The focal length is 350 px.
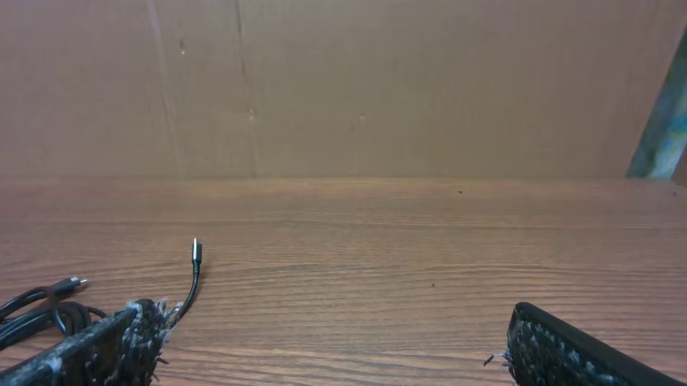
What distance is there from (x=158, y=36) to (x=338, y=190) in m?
0.381

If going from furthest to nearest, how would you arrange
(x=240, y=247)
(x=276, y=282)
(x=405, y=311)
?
(x=240, y=247) → (x=276, y=282) → (x=405, y=311)

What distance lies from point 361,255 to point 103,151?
533 mm

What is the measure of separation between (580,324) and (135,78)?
0.700m

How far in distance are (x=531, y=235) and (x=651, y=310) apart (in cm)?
14.3

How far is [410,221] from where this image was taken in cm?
49.2

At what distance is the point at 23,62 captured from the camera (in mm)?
579

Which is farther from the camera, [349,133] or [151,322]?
[349,133]

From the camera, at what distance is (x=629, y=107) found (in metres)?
0.571

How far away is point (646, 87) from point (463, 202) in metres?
0.354

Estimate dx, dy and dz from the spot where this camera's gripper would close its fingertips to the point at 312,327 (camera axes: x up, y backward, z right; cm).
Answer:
(-9.2, -22.9, -2.5)

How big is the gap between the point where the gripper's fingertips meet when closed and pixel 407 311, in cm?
26.6

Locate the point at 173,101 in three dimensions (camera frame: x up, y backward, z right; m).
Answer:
(0.155, -0.597, -0.288)

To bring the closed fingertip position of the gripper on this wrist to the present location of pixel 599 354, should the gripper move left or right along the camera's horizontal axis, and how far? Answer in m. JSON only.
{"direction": "right", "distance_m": 0.050}

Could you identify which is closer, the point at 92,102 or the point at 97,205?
the point at 97,205

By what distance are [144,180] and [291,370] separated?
511 mm

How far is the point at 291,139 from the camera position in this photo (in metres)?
0.617

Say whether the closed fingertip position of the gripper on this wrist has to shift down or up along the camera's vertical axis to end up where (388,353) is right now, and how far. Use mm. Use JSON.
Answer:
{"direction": "down", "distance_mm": 104}

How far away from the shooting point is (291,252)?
0.430 m

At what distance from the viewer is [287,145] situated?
2.039 ft

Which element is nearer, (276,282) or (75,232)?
(276,282)

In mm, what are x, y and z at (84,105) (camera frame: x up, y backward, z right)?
(151, -605, -450)

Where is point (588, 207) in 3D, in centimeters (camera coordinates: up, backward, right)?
(-2.4, -51.9, 37.4)

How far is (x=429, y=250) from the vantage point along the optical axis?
1.408 ft

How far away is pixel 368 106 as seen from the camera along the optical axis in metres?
0.587

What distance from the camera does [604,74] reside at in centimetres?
55.0

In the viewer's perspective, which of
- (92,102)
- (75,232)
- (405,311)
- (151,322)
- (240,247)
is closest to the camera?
(151,322)
